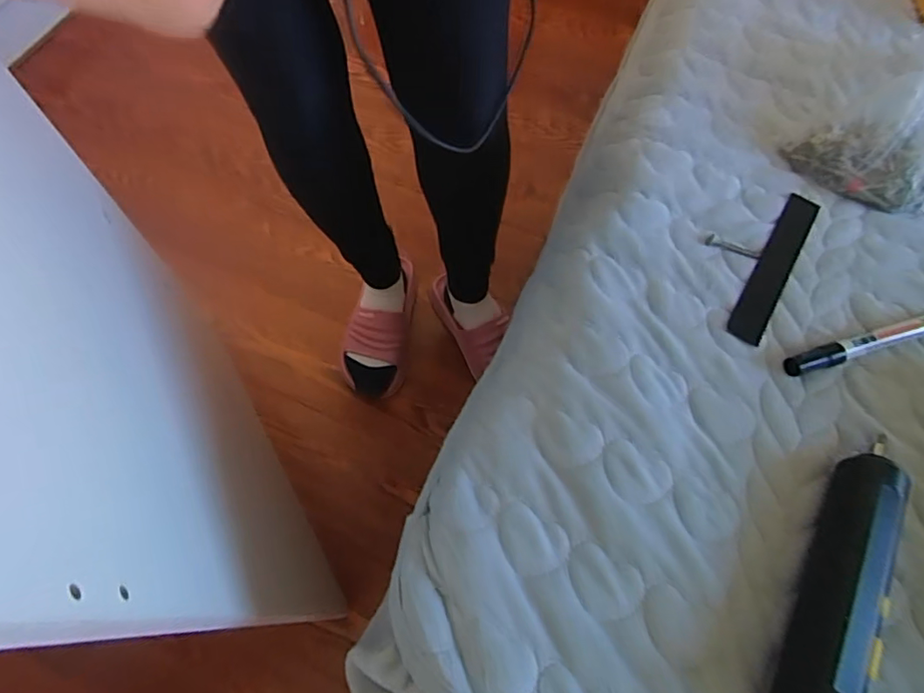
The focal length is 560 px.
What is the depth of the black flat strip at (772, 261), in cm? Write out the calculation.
Edges: (804, 198), (739, 340)
Real size ≈ 11.7 cm
Size in the image = √((804 - 739)² + (340 - 198)²) = 156 px
Distance = focal length × real size / size in the image = 560 × 11.7 / 156 = 42.0 cm
